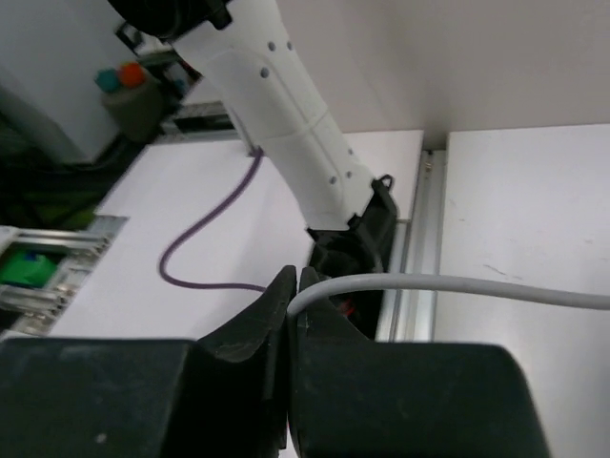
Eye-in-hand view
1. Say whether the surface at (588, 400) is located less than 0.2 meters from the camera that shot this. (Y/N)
N
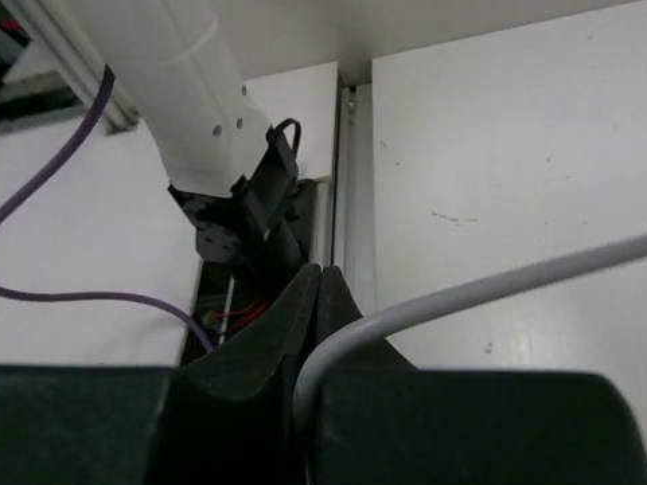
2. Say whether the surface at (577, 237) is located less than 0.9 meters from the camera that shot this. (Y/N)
Y
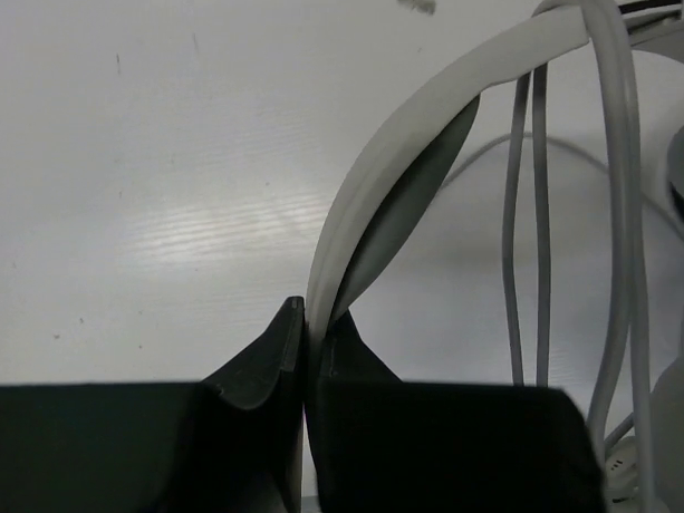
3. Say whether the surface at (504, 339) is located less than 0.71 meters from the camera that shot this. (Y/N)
Y
